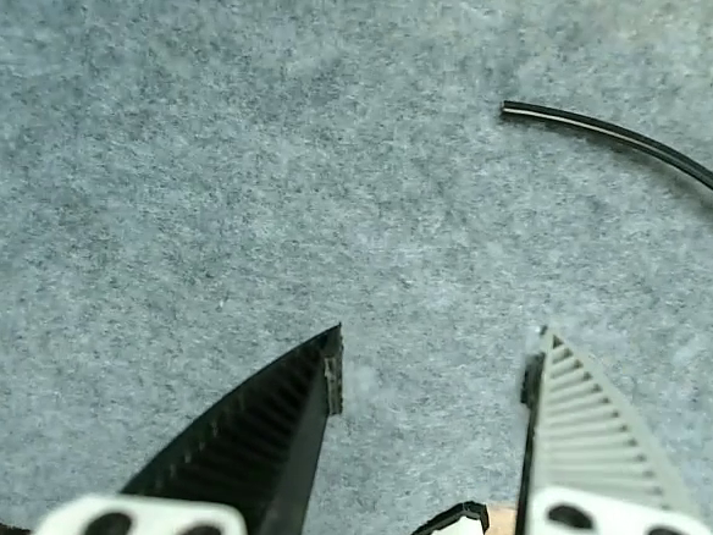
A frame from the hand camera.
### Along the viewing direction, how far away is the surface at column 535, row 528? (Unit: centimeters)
7.1 cm

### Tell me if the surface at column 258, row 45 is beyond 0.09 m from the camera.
yes

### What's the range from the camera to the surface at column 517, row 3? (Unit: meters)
0.156 m

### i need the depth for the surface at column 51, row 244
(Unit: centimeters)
19.3 cm

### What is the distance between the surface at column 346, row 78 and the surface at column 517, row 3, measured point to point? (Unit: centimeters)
5.3 cm

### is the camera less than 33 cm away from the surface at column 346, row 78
yes

